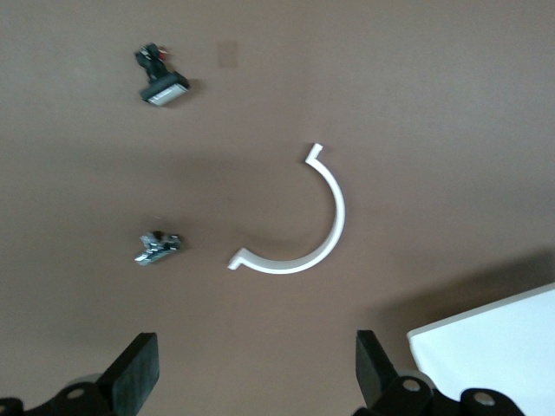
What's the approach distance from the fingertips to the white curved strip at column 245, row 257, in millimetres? 271 millimetres
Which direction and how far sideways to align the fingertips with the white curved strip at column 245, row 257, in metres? 0.03 metres left
